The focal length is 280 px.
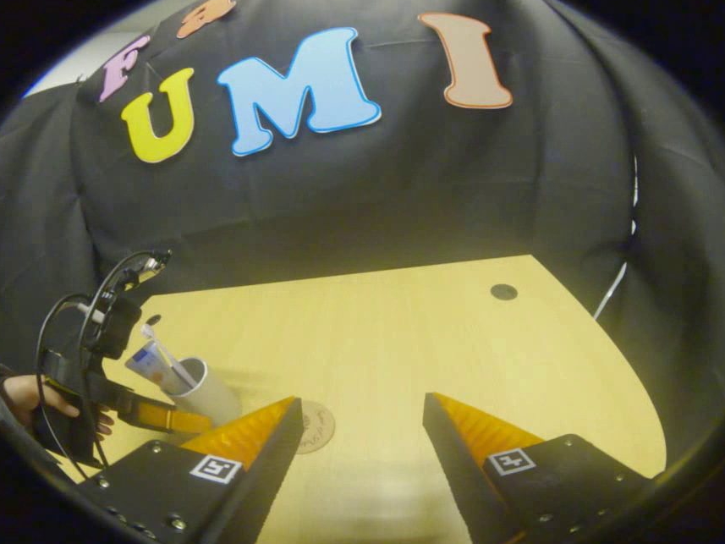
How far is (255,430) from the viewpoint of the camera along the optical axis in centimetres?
9.8

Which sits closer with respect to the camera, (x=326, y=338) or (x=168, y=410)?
(x=168, y=410)

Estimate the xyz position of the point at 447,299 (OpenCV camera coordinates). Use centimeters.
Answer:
(15.6, 5.7, 48.2)

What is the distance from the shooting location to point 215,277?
29.19 inches

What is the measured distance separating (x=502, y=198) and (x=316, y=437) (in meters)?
0.586

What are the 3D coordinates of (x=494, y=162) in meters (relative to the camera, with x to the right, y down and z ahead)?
(0.269, -0.256, 0.470)

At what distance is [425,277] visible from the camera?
570 mm

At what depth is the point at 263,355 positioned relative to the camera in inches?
16.28

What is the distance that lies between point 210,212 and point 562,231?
2.868ft

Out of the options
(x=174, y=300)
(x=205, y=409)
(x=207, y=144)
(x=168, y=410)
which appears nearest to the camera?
(x=168, y=410)

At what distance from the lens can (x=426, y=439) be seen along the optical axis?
23.8 centimetres

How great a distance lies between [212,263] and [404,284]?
0.555m

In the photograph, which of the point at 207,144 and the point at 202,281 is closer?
the point at 207,144

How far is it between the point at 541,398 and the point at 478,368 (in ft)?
0.341

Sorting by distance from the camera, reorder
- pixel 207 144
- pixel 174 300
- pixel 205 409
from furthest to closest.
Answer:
pixel 174 300 > pixel 207 144 > pixel 205 409

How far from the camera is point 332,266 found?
65.8 cm

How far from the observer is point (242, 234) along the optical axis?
659 mm

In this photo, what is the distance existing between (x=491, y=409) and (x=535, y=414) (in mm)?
59

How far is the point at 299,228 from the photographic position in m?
0.622

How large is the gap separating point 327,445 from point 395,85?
0.656 metres

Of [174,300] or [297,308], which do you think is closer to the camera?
[297,308]

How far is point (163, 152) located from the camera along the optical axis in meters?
0.555

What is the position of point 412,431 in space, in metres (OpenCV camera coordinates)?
(0.057, 0.200, 0.252)
